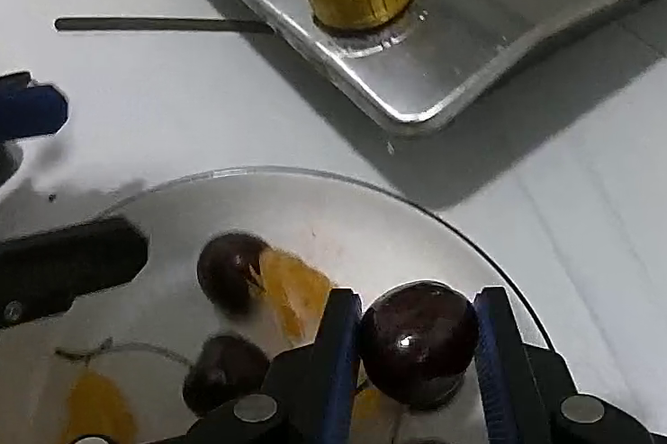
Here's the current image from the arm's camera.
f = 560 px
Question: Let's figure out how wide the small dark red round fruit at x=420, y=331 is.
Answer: 2.4 centimeters.

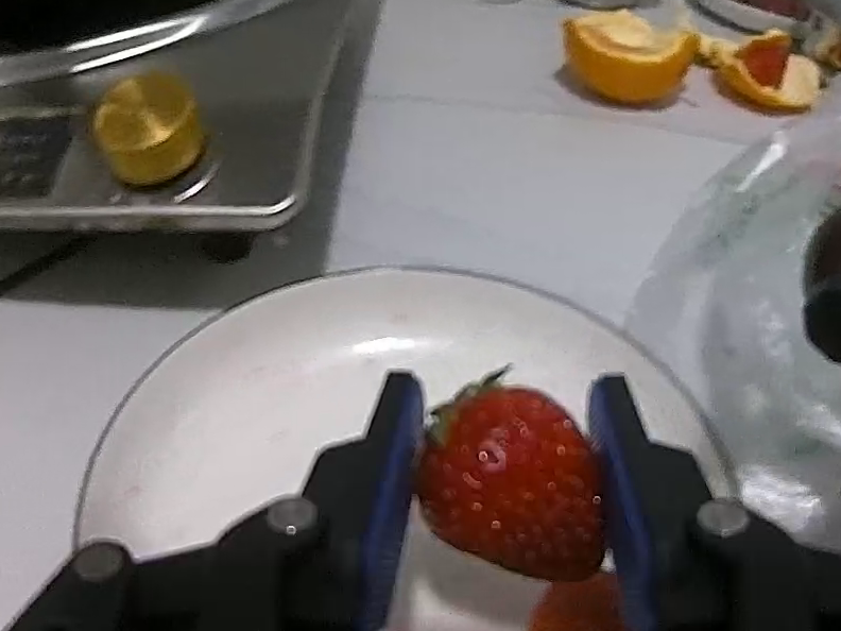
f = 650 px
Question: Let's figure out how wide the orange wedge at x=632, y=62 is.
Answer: 8.0 centimeters.

